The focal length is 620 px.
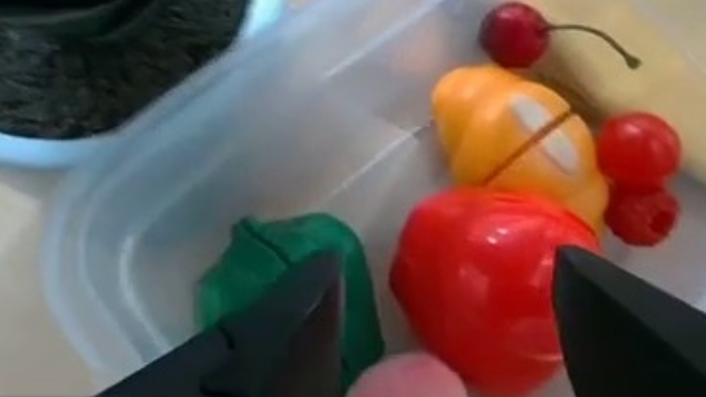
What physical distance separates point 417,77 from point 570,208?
0.077 metres

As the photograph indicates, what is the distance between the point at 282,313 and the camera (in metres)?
0.079

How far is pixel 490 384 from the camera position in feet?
0.538

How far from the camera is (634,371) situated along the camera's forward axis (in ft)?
0.248

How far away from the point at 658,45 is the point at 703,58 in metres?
0.014

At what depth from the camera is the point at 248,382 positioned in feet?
0.205

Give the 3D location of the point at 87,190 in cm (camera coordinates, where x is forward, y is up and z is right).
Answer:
(12.4, 0.2, -5.1)

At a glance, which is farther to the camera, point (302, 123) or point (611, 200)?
point (302, 123)

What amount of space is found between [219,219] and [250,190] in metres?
0.014

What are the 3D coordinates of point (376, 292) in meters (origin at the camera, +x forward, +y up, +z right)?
(0.205, -0.030, 0.008)

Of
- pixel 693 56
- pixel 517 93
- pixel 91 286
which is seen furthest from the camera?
pixel 517 93

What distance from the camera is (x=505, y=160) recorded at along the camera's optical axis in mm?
188

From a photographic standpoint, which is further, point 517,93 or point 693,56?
point 517,93

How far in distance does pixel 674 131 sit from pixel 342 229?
108 mm

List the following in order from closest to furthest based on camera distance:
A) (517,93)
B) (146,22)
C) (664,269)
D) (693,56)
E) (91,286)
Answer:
1. (91,286)
2. (146,22)
3. (693,56)
4. (517,93)
5. (664,269)

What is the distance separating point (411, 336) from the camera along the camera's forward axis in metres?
0.197

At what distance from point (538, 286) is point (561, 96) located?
8.2 cm

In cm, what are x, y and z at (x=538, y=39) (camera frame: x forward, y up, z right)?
(20.3, 5.4, 6.2)

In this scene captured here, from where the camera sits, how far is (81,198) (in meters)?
0.123

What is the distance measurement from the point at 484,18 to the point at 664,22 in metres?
0.059

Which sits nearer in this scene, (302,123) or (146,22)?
(146,22)

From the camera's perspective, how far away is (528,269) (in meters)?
0.157

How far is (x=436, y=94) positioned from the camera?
0.214 m
